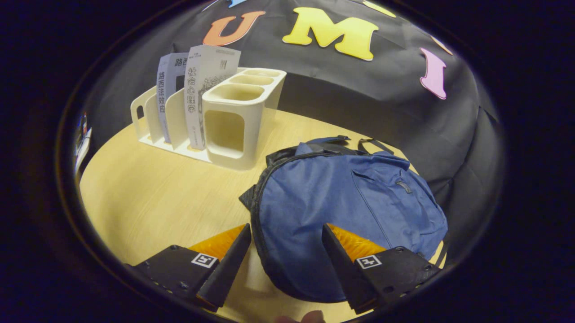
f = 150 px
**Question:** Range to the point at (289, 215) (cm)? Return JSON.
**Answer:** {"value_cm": 19}

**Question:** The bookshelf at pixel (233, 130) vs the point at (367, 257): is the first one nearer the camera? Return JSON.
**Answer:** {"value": false}

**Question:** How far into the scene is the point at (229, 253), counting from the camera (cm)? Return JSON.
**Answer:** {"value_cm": 9}

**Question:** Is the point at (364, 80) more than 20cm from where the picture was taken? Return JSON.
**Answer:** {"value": true}

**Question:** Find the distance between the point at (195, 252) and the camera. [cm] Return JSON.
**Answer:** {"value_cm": 7}

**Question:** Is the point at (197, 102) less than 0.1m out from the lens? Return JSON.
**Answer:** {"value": false}

